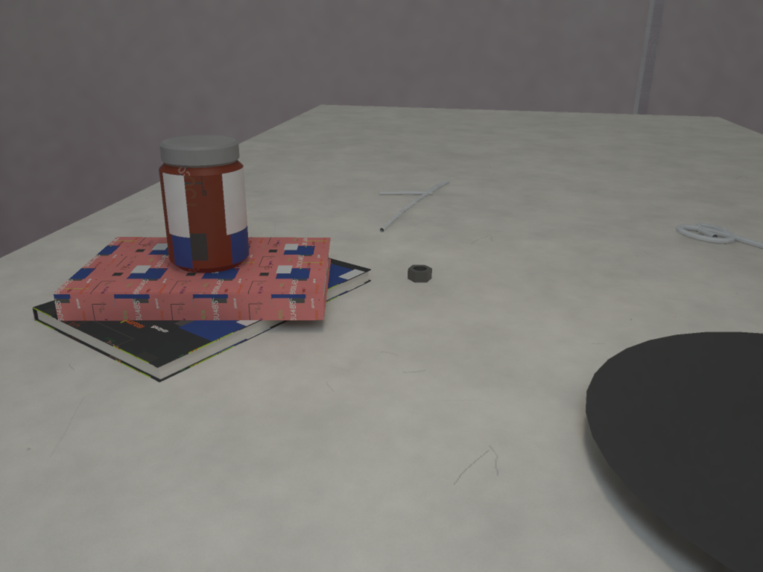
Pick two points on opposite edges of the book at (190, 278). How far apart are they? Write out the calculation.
True size ≈ 19.5 cm
Endpoints: (69, 278), (328, 278)
Size in the image = 328 − 69 = 259 px
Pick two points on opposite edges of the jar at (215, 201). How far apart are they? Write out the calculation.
True size ≈ 6.1 cm
Endpoints: (163, 207), (245, 199)
Size in the image = √((245 − 163)² + (207 − 199)²) = 82 px
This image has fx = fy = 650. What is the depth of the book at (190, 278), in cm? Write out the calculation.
Depth = focal length × true size ÷ size in the image = 650 × 19.5 ÷ 259 = 48.9 cm
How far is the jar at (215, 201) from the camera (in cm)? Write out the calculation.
Depth = focal length × true size ÷ size in the image = 650 × 6.1 ÷ 82 = 48.4 cm
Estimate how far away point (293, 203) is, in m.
0.83
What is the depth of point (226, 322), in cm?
47.5
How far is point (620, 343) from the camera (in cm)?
47.8
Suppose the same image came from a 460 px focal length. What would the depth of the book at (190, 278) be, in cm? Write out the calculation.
Depth = focal length × true size ÷ size in the image = 460 × 19.5 ÷ 259 = 34.6 cm
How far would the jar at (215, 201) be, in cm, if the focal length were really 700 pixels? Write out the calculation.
Depth = focal length × true size ÷ size in the image = 700 × 6.1 ÷ 82 = 52.1 cm
